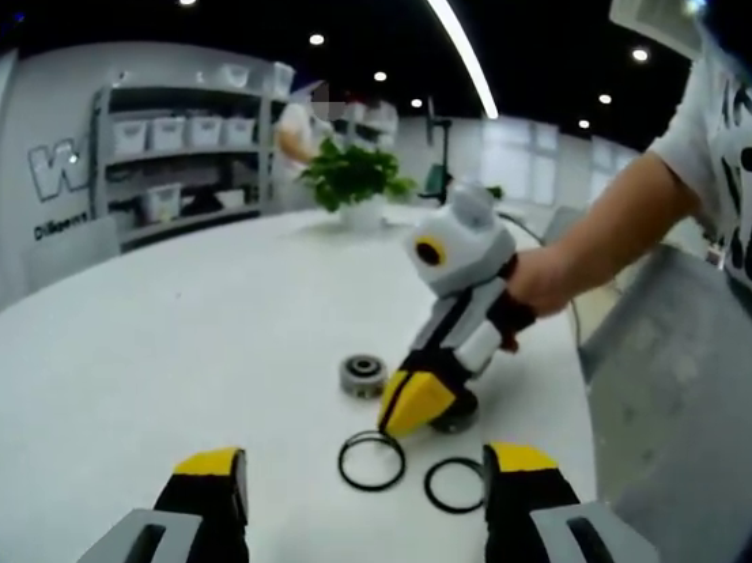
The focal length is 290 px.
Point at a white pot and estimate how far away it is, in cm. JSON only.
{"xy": [362, 216], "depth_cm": 87.8}
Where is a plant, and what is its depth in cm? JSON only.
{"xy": [350, 176], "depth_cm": 78.7}
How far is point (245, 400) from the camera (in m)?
0.225
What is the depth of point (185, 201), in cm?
195.0
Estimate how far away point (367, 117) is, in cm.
347.2
